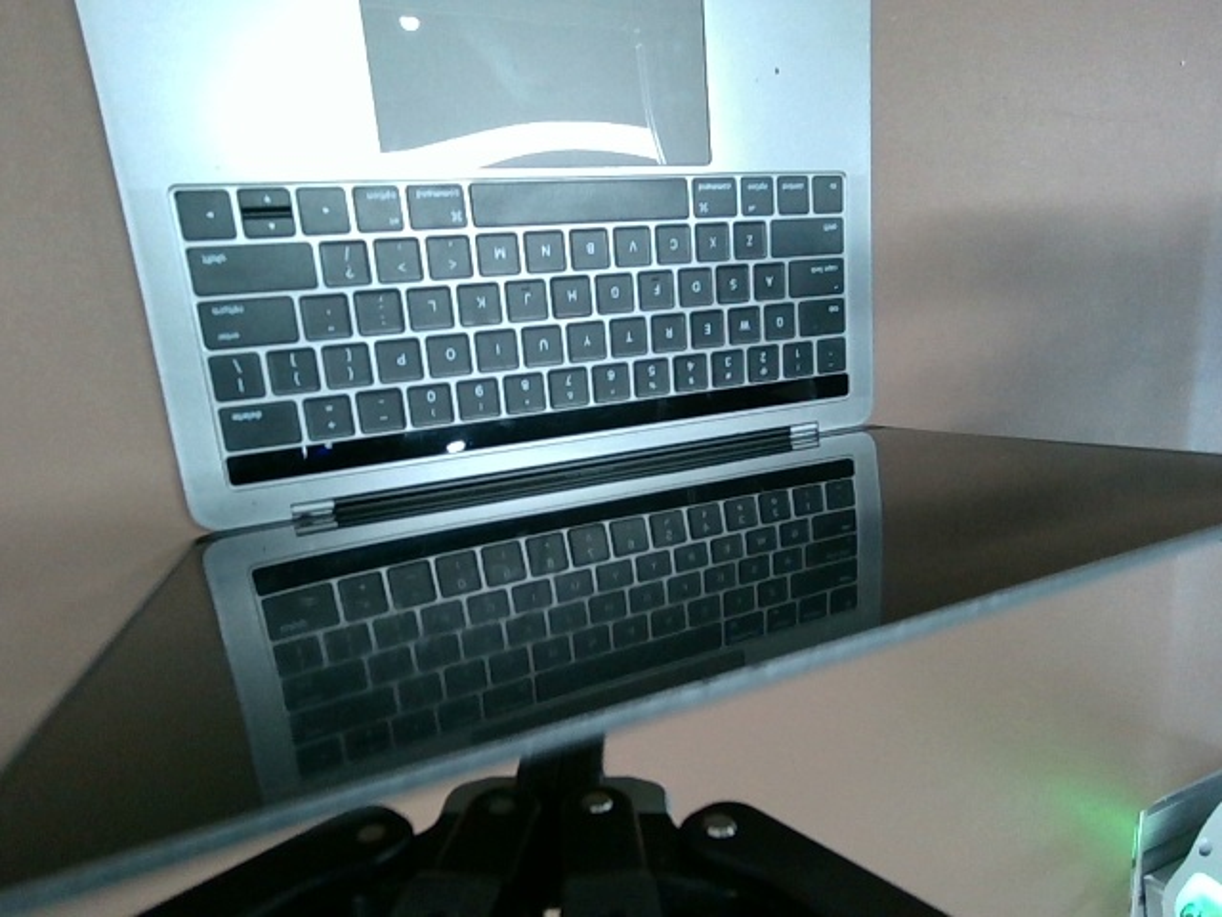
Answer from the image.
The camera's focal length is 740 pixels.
- Say the depth of the keyboard at (371, 314). [inches] A rough figure will do. Digits only.
= 11
- need width of the keyboard at (371, 314)
[inches] A rough figure will do. Digits only.
= 4
- How long would the keyboard at (371, 314) be if I held it up to a ruler, in inches? A rough figure will do. Digits only.
= 11
